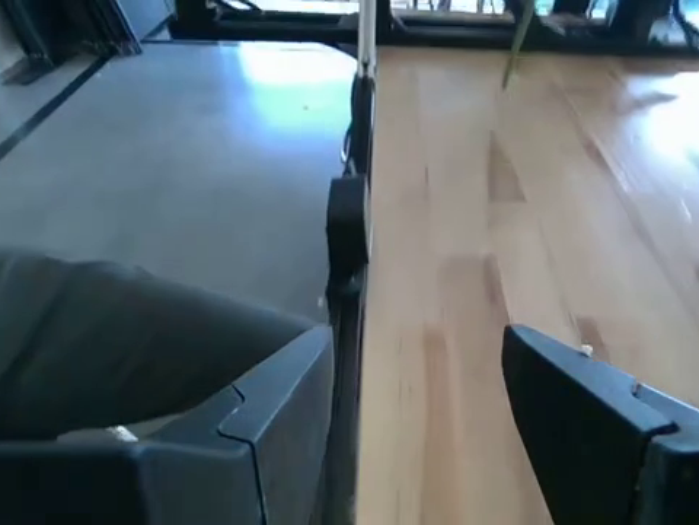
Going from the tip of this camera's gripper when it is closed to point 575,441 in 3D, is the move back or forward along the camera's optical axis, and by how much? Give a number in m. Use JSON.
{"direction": "back", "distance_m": 0.036}

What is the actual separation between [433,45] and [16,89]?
9.041 feet

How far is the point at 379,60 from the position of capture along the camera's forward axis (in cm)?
61.7

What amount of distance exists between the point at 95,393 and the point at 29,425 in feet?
0.198

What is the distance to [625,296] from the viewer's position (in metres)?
0.316

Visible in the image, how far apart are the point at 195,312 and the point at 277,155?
1.616 metres

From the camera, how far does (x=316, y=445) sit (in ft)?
0.291

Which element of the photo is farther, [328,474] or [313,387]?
[328,474]

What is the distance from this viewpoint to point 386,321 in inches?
12.11

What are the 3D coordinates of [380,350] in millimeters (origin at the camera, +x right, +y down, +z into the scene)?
(20, 54, 291)

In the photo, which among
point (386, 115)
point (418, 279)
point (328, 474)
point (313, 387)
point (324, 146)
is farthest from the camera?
point (324, 146)

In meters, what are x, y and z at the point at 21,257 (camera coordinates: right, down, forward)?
(-0.345, -0.005, 0.518)

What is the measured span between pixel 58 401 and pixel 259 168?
1.597 metres

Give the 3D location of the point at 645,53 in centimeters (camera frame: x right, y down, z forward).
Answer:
(41.4, -29.2, 63.3)

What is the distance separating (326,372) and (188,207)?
1.834 m

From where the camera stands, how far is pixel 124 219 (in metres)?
1.776

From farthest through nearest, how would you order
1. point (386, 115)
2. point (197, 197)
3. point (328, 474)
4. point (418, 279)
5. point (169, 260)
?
point (197, 197) > point (169, 260) > point (386, 115) > point (418, 279) > point (328, 474)

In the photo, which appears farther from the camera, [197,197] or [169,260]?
[197,197]

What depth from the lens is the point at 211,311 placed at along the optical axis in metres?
0.546

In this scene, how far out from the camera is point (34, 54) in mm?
2791

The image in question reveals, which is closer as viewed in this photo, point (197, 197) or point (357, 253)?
point (357, 253)

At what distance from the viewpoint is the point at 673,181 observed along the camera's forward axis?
414 millimetres

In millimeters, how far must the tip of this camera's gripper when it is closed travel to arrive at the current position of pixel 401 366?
180

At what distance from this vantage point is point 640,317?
0.303m

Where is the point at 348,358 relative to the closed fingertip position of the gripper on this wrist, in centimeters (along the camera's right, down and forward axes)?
(-1.8, 3.9, 17.8)

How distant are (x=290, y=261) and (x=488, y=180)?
3.973 feet

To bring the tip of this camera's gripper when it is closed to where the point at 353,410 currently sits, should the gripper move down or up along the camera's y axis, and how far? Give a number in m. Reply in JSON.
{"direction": "down", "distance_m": 0.063}
